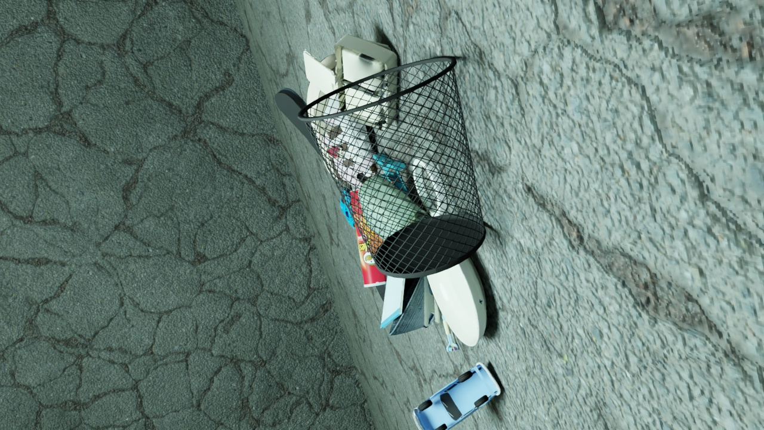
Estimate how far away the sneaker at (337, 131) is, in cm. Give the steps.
Edge pixels: (305, 52), (357, 188)
Actual span parallel to the image plane ~ 27.7 cm
Span in the image = sqrt((357 - 305)**2 + (188 - 52)**2) = 146 px
Focal length ~ 550 px
Depth = focal length * actual span / span in the image = 550 * 27.7 / 146 = 104.3 cm
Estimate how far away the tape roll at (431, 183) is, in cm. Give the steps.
Edge pixels: (418, 157), (440, 215)
Actual span parallel to the image plane ~ 9.3 cm
Span in the image = sqrt((440 - 418)**2 + (215 - 157)**2) = 62 px
Depth = focal length * actual span / span in the image = 550 * 9.3 / 62 = 82.5 cm
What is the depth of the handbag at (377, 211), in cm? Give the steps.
Edge pixels: (385, 178), (369, 251)
Actual span parallel to the image plane ~ 15.0 cm
Span in the image = sqrt((385 - 369)**2 + (251 - 178)**2) = 75 px
Depth = focal length * actual span / span in the image = 550 * 15.0 / 75 = 110.0 cm
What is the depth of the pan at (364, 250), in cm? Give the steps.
Edge pixels: (354, 190), (382, 298)
Actual span parallel to the image plane ~ 27.1 cm
Span in the image = sqrt((382 - 354)**2 + (298 - 190)**2) = 112 px
Depth = focal length * actual span / span in the image = 550 * 27.1 / 112 = 133.1 cm
